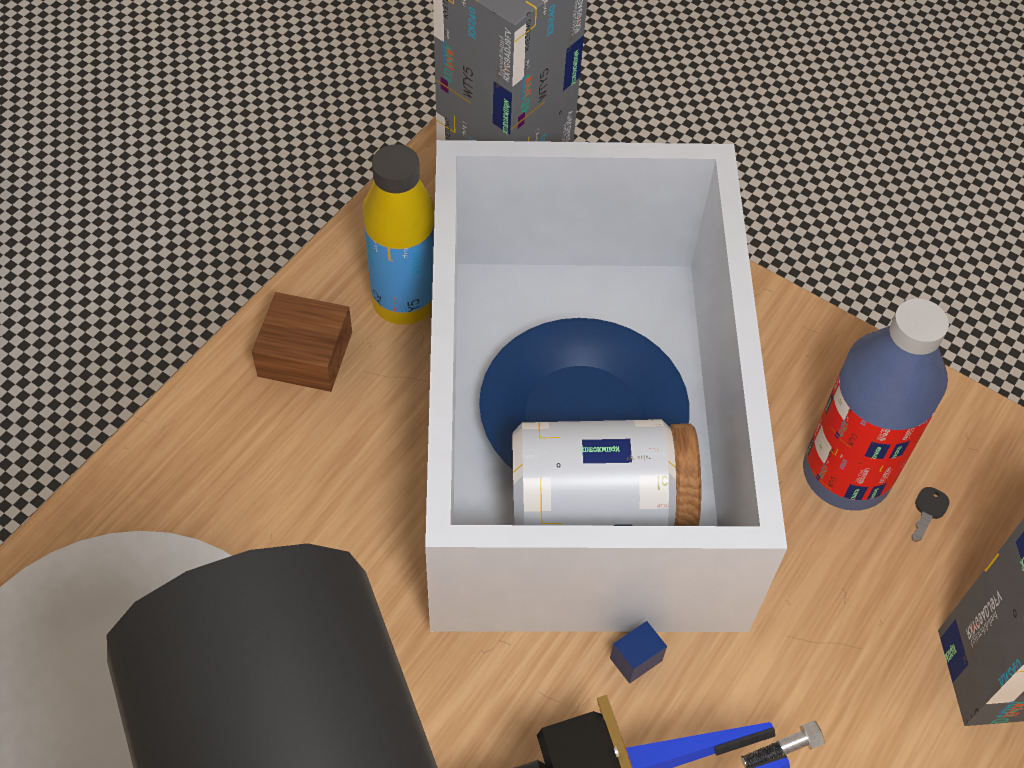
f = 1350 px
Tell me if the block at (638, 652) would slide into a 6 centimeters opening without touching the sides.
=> yes
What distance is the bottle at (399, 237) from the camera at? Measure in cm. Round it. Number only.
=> 88
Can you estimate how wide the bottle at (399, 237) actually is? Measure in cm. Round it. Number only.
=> 5
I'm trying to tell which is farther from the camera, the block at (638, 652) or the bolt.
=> block
